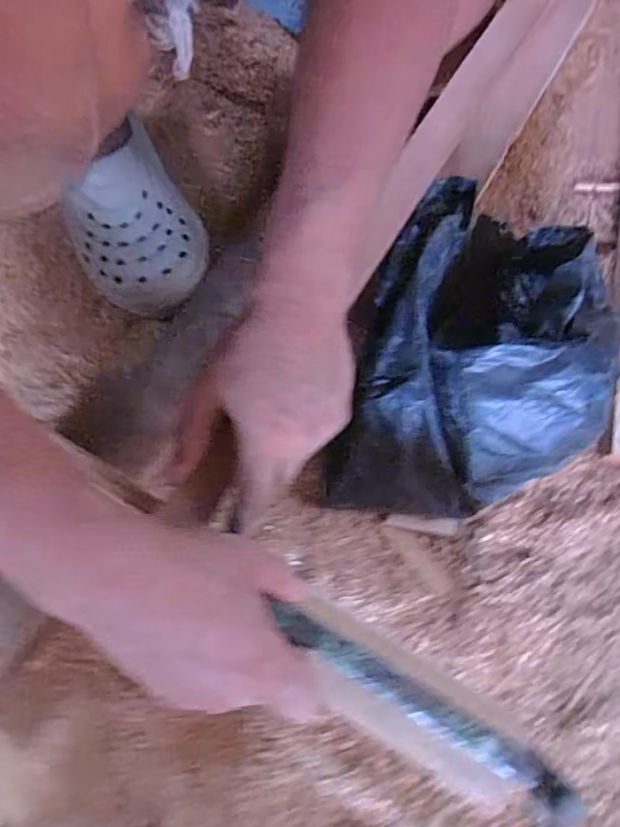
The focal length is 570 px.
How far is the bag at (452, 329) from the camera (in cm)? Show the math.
Endpoints: (459, 177), (459, 521)
Actual size ≈ 29.9 cm
Size in the image = 521 − 177 = 344 px
Depth = focal length × actual size / size in the image = 570 × 29.9 / 344 = 49.5 cm
